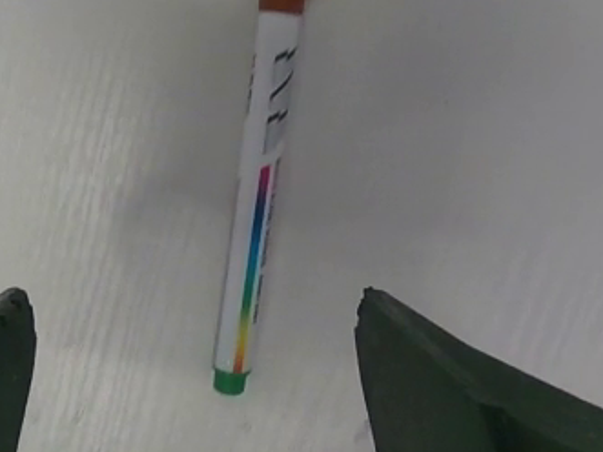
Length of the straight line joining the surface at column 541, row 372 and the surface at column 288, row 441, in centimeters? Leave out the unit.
7.1

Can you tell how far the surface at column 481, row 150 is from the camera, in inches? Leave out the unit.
7.2

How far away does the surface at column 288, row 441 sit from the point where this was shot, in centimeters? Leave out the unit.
20.3

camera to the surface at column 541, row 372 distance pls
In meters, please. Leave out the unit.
0.198

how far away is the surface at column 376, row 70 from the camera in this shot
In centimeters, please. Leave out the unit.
17.9

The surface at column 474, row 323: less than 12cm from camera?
no

